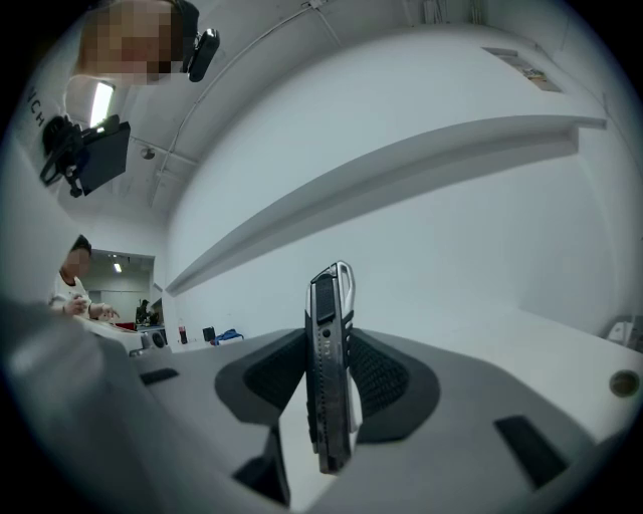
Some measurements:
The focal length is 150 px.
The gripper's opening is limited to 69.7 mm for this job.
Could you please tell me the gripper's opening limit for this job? 69.7 mm.
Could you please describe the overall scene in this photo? This is a wide, fisheye view of a white-walled room, with a gripper holding a silver and black utility knife upright in the middle. One person leans in at the upper left, and another person in a light top is further back on the left. A long ledge runs along the white wall, and a blue item and a few other small things sit in the background.
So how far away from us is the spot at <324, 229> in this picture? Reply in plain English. The camera is 684 mm from the spot at <324, 229>.
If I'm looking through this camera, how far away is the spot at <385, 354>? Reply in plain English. Around 64 mm.
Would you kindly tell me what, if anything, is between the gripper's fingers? The gripper is holding a silver and black utility knife.
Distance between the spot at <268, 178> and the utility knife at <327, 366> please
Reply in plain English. Estimated: 825 mm.
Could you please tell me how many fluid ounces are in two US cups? There are 16 US fluid ounces in two US cups.
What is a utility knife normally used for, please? Cutting things like cardboard, paper or tape.
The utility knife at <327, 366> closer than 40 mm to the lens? no
